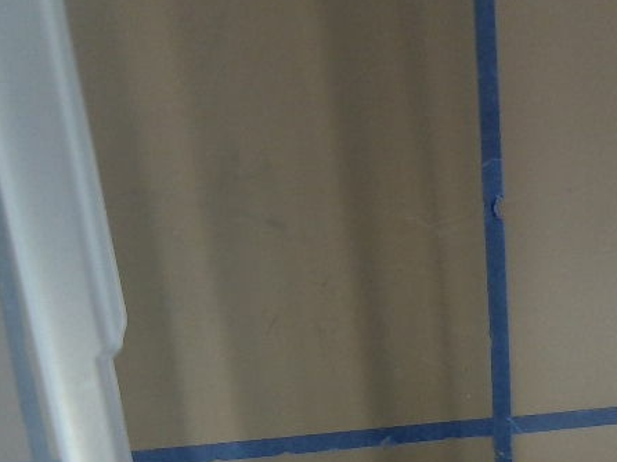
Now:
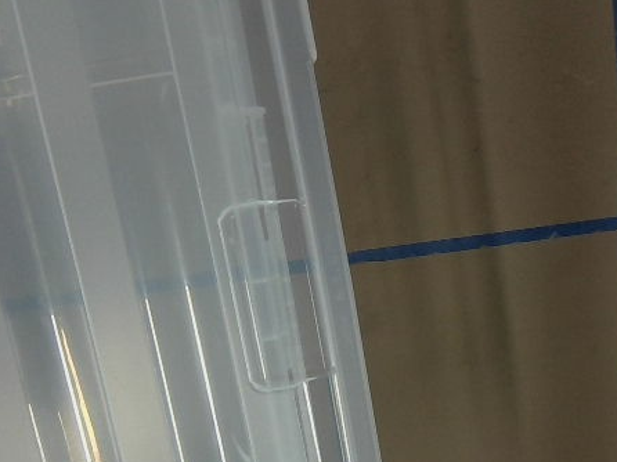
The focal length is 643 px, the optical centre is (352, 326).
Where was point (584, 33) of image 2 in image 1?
[438, 168]
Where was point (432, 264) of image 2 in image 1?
out of view
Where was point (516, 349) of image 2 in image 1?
out of view
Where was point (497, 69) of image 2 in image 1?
[309, 214]
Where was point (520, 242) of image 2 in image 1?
[342, 449]
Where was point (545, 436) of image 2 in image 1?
out of view
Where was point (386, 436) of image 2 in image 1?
out of view
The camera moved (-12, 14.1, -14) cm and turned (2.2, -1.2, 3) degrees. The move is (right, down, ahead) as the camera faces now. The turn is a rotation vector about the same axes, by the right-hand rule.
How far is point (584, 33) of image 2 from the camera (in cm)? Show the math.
Same point in image 1: (438, 168)
Lens distortion: small
Corrected for the turn = (438, 168) rotated by (-2.2, 1.2, -3) degrees = (443, 189)
Parallax in y = 189 - 33 = 156 px
Pixels from centre = 189 - 326 = -137 px
Depth = (focal length * move down - pixels from centre * move ahead) / parallax = (643 * 14.1 - (-137) * (-14)) / 156 = (9066.3 - 1918) / 156 = 7148.3 / 156 = 45.8 cm
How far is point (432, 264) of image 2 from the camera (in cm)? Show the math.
Same point in image 1: out of view, so can't triangulate
Depth ≈ 47.9 cm
